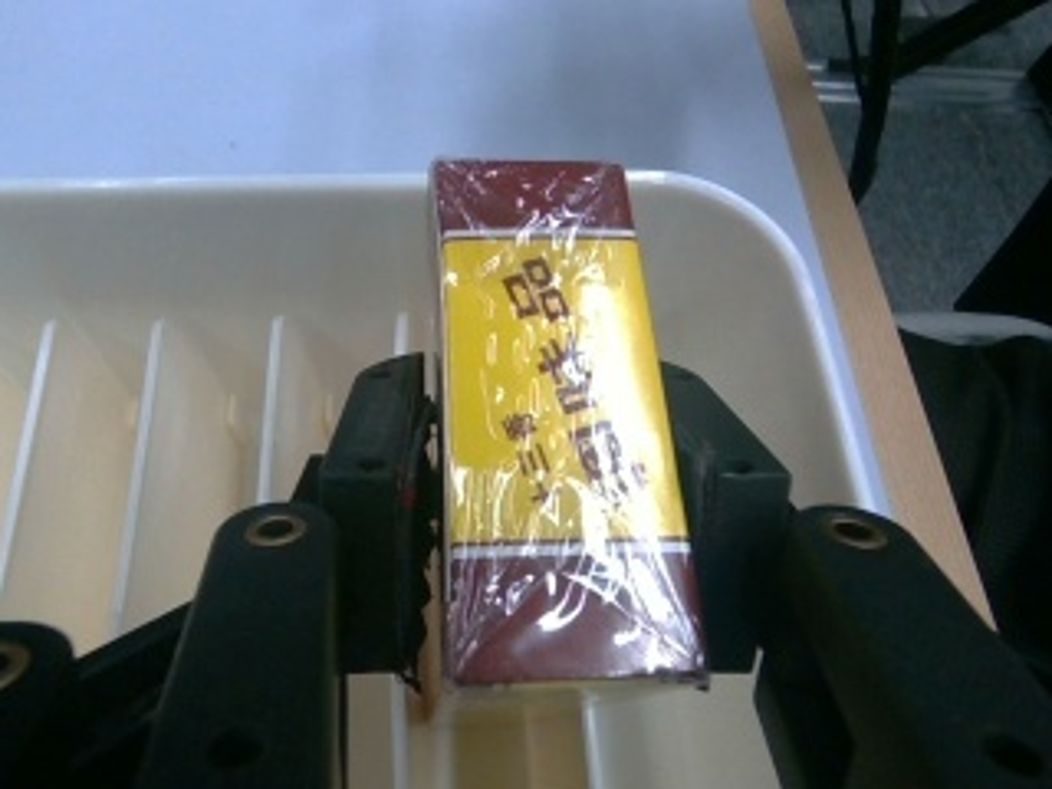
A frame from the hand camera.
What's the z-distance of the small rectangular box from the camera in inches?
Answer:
roughly 2.5 inches
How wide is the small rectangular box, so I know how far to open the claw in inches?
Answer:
roughly 0.8 inches
